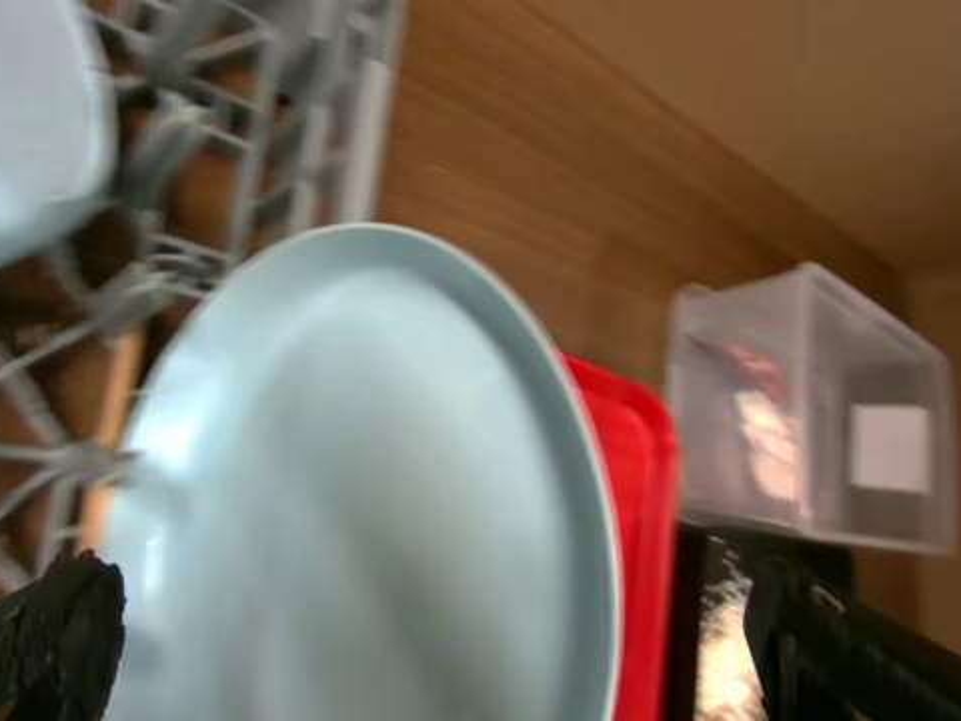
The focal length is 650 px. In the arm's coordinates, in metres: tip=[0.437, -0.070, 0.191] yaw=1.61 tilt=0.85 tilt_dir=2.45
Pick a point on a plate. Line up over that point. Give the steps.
Plate: pixel (361, 533)
Spot straight below the gripper: (142, 506)
Gap right in the picture ~ 0.040 m
Gap up in the picture ~ -0.004 m
Picture right, in the arm's axes = (cos(yaw), sin(yaw)) = (cos(1.61), sin(1.61)) = (-0.039, 0.999)
Picture up, in the arm's axes = (-sin(yaw), cos(yaw)) = (-0.999, -0.039)
Move = gap right * picture right + gap up * picture up = 0.040 * (-0.039, 0.999) + (-0.004) * (-0.999, -0.039) = (0.002, 0.040) m
New position = tip + move = (0.437, -0.070) + (0.002, 0.040) = (0.439, -0.030) m
Length of the move = sqrt(0.002**2 + 0.040**2) = 0.040 m
Lined up already (within 0.02 m)? 0.040 >= 0.02, so no
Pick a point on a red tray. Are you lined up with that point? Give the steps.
Red tray: pixel (627, 411)
Spot straight below the gripper: (142, 506)
Gap right in the picture ~ 0.328 m
Gap up in the picture ~ 0.050 m
Picture right, in the arm's axes = (cos(yaw), sin(yaw)) = (cos(1.61), sin(1.61)) = (-0.039, 0.999)
Picture up, in the arm's axes = (-sin(yaw), cos(yaw)) = (-0.999, -0.039)
Move = gap right * picture right + gap up * picture up = 0.328 * (-0.039, 0.999) + 0.050 * (-0.999, -0.039) = (-0.063, 0.326) m
New position = tip + move = (0.437, -0.070) + (-0.063, 0.326) = (0.374, 0.256) m
Length of the move = sqrt((-0.063)**2 + 0.326**2) = 0.332 m
Lined up (within 0.02 m)? 0.332 >= 0.02, so no
